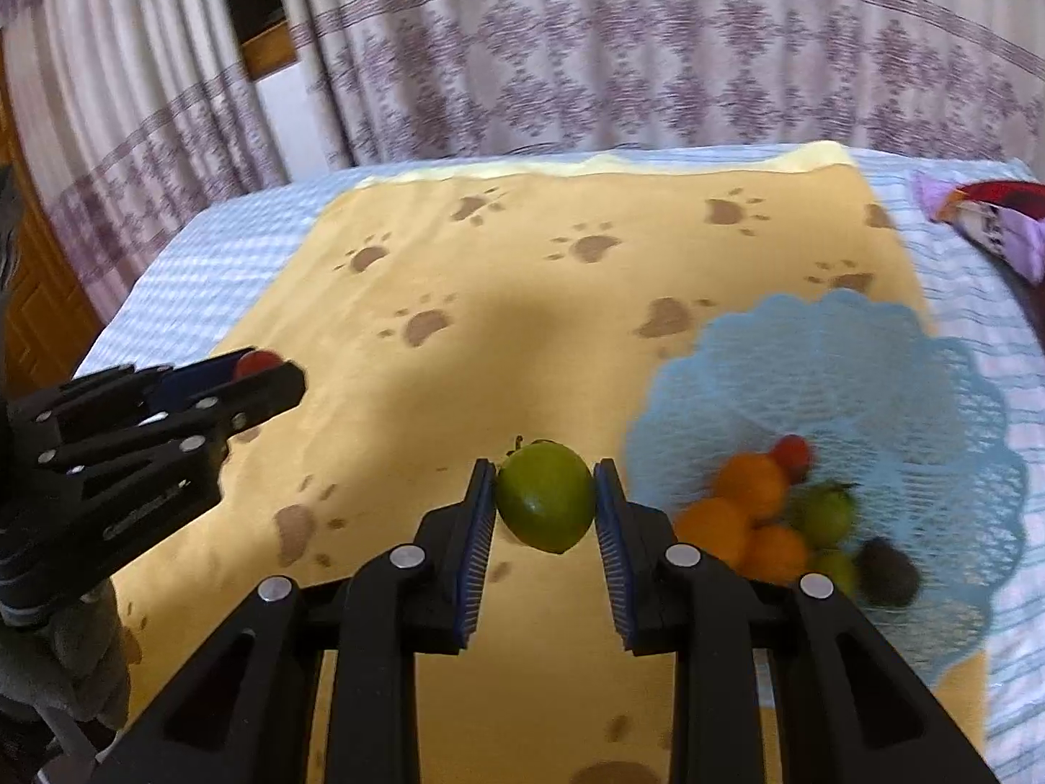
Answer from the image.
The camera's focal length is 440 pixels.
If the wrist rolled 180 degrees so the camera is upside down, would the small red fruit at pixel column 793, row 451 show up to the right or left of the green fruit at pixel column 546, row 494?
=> left
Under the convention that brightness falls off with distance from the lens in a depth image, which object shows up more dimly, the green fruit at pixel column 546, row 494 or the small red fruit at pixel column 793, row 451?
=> the small red fruit
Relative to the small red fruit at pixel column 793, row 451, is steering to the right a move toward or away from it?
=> toward
